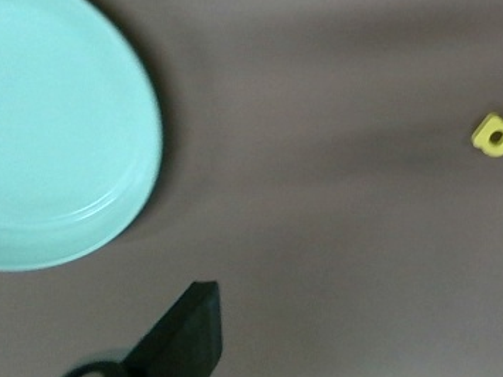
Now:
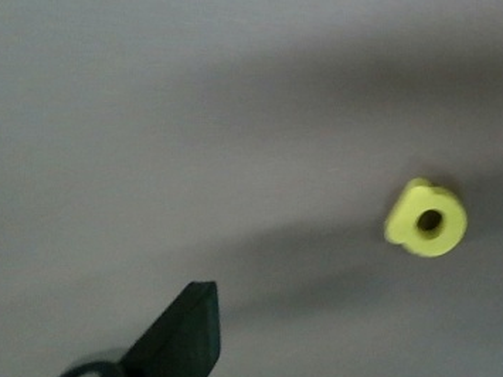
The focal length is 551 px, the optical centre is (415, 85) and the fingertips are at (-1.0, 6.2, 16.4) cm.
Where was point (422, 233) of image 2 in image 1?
[492, 143]
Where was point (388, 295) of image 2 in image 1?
[468, 175]
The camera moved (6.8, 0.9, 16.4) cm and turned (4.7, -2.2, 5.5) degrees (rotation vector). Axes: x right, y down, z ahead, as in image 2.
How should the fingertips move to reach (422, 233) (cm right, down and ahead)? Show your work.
Match in image 1: (492, 143)
Lens distortion: small
Corrected for the turn = (492, 143) rotated by (-4.7, 2.2, -5.5) degrees = (522, 181)
Disparity in x = 522 − 422 = 100 px
Pixels from centre = 522 − 415 = 107 px
Depth = (focal length × move right − pixels from centre × move ahead) / disparity = (551 × 6.8 − 107 × 16.4) / 100 = (3746.8 − 1754.8) / 100 = 1992 / 100 = 19.9 cm
Right of the camera = (x − centre x) × depth / focal length = (422 − 415) × 19.9 / 551 = 0.3 cm
Down from the camera = (y − centre y) × depth / focal length = (233 − 85) × 19.9 / 551 = 5.3 cm
From the fingertips = (right, down, depth) − fingertips = (0.3, 5.3, 19.9) − (-1.0, 6.2, 16.4) = (1.3, -0.9, 3.5) cm
Would the fingertips close on that exact spot? no
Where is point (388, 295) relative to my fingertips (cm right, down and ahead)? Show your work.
Match in image 1: (468, 175)
Lens distortion: small
Corrected for the turn = (468, 175) rotated by (-4.7, 2.2, -5.5) degrees = (501, 216)
Disparity in x = 501 − 388 = 113 px
Pixels from centre = 501 − 415 = 86 px
Depth = (focal length × move right − pixels from centre × move ahead) / disparity = (551 × 6.8 − 86 × 16.4) / 113 = (3746.8 − 1410.4) / 113 = 2336.4 / 113 = 20.7 cm
Right of the camera = (x − centre x) × depth / focal length = (388 − 415) × 20.7 / 551 = -1.0 cm
Down from the camera = (y − centre y) × depth / focal length = (295 − 85) × 20.7 / 551 = 7.9 cm
From the fingertips = (right, down, depth) − fingertips = (-1.0, 7.9, 20.7) − (-1.0, 6.2, 16.4) = (0.0, 1.7, 4.3) cm
Would the fingertips close on that exact spot? no
